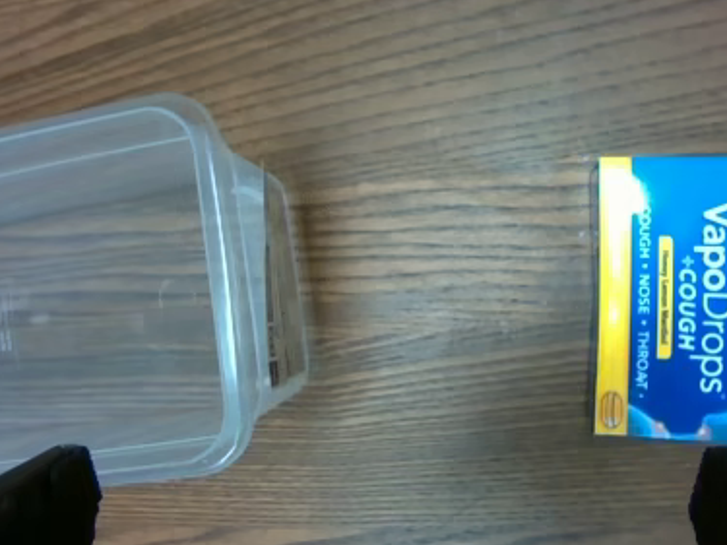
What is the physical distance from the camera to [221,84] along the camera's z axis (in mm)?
324

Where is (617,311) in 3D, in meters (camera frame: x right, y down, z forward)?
(0.101, 0.015, 0.246)

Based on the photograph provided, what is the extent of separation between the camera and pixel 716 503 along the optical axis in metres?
0.087

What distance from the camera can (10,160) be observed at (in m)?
0.262

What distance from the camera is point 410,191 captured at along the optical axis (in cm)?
29.8

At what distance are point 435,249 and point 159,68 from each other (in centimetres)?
17.6

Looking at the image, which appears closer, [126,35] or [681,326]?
[681,326]

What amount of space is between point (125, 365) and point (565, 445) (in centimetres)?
22.4

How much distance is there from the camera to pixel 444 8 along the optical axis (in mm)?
295

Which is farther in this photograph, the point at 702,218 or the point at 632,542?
the point at 632,542

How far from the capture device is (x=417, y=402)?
0.970ft

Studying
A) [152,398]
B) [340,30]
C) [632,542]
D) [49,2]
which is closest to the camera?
[632,542]

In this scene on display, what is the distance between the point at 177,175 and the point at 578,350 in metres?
0.207

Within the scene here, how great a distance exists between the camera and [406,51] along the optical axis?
300 mm

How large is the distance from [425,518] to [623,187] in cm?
17.3

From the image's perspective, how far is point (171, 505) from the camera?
0.327 meters

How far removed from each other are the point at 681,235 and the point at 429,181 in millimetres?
112

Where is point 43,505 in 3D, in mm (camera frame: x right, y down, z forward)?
(-42, 31, 85)

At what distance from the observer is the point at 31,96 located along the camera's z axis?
0.354 meters

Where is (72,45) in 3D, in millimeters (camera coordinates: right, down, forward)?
(-161, -126, 348)

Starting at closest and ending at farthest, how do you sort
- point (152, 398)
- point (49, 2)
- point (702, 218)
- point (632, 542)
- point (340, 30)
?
point (702, 218), point (632, 542), point (340, 30), point (152, 398), point (49, 2)

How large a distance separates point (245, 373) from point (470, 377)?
118mm
